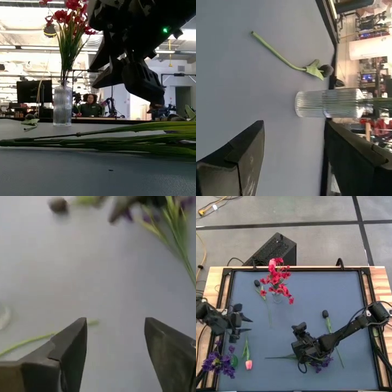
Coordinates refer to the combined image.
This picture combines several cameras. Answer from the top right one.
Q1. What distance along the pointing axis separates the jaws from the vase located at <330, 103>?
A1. The vase located at <330, 103>: 195mm.

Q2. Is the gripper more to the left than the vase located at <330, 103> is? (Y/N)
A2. Y

